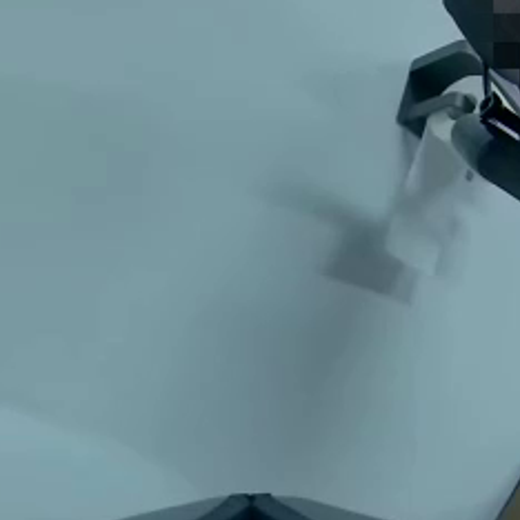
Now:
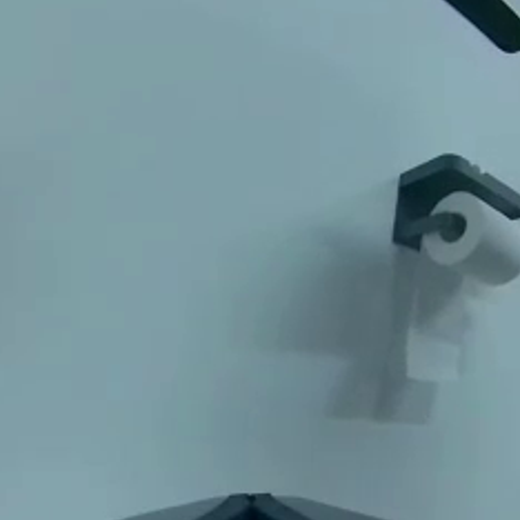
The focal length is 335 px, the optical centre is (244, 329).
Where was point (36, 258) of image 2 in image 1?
[15, 57]
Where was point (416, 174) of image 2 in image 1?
[428, 58]
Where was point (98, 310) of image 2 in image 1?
[72, 116]
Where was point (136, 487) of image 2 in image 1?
[82, 330]
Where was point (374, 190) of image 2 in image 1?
[380, 73]
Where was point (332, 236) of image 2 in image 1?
[335, 96]
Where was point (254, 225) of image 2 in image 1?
[256, 63]
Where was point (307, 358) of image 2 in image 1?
[292, 214]
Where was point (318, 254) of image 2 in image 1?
[319, 109]
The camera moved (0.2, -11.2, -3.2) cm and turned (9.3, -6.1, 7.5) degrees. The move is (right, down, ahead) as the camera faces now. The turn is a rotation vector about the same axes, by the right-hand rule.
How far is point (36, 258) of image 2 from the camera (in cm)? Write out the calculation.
Same point in image 1: (15, 57)
Lens distortion: too large to triangulate
Depth by eye ≈ 32.0 cm
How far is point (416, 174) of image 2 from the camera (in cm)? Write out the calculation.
Same point in image 1: (428, 58)
Lens distortion: too large to triangulate
Depth by eye ≈ 37.9 cm
